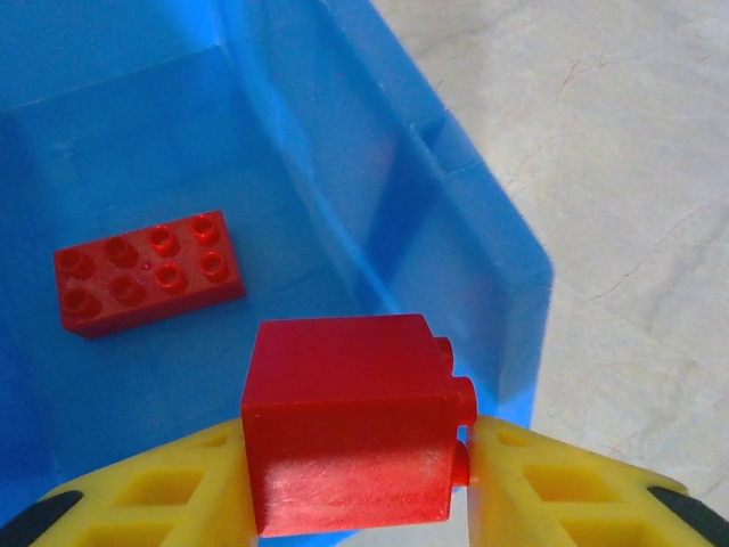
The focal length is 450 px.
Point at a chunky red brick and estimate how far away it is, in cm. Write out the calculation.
Pixel: (347, 422)
Endpoints: (244, 431), (475, 412)
Size in the image = √((475 - 244)² + (431 - 412)²) = 232 px
Actual size ≈ 4.3 cm
Distance = focal length × actual size / size in the image = 450 × 4.3 / 232 = 8.3 cm
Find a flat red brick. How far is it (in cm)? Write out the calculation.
Pixel: (148, 271)
Endpoints: (60, 298), (234, 254)
Size in the image = √((234 - 60)² + (298 - 254)²) = 179 px
Actual size ≈ 6.3 cm
Distance = focal length × actual size / size in the image = 450 × 6.3 / 179 = 15.8 cm
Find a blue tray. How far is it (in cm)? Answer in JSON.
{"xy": [480, 228], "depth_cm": 8.3}
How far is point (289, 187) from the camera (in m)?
0.204
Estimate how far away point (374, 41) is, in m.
0.096
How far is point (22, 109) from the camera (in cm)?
20.6
